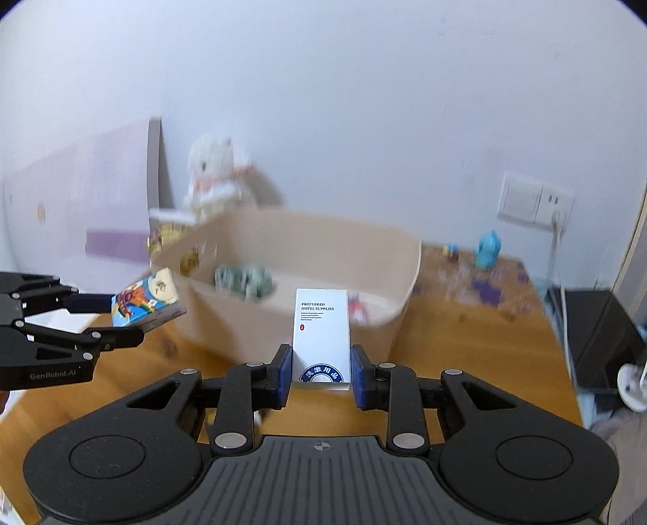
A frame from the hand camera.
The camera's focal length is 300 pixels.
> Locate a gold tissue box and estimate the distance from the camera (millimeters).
not in this picture
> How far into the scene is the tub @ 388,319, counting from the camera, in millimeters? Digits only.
233
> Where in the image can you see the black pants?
not in frame
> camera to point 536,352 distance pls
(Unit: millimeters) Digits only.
342
